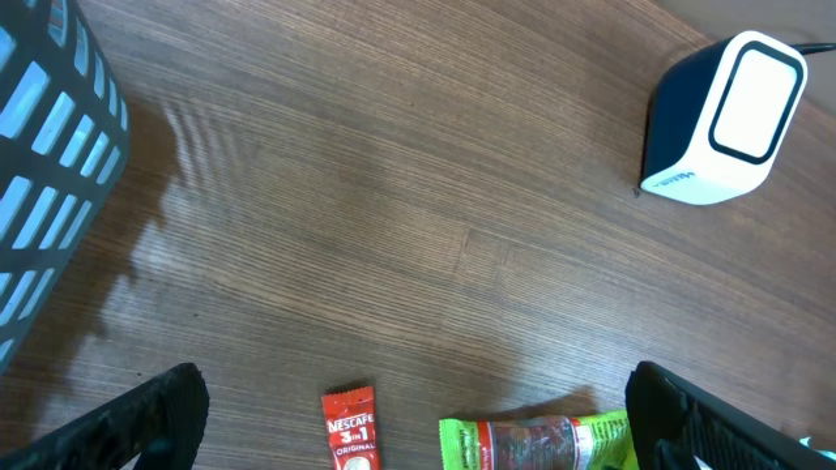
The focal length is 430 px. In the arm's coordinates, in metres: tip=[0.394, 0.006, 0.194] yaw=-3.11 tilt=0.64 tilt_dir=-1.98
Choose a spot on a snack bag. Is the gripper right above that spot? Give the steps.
Snack bag: pixel (349, 406)
Spot straight below the gripper: (327, 318)
Error right in the picture: about 0.015 m
Error up in the picture: about -0.059 m
Picture right, in the arm's axes = (cos(yaw), sin(yaw)) = (cos(-3.11), sin(-3.11)) = (-1.000, -0.032)
Picture up, in the arm's axes = (-sin(yaw), cos(yaw)) = (0.032, -1.000)
Move = error right * picture right + error up * picture up = 0.015 * (-1.000, -0.032) + (-0.059) * (0.032, -1.000) = (-0.017, 0.059) m
Goal = tip + move = (0.394, 0.006) + (-0.017, 0.059) = (0.377, 0.065) m
Distance to move = sqrt((-0.017)^2 + 0.059^2) = 0.061 m
Lined up (within 0.02 m)? 0.061 >= 0.02, so no
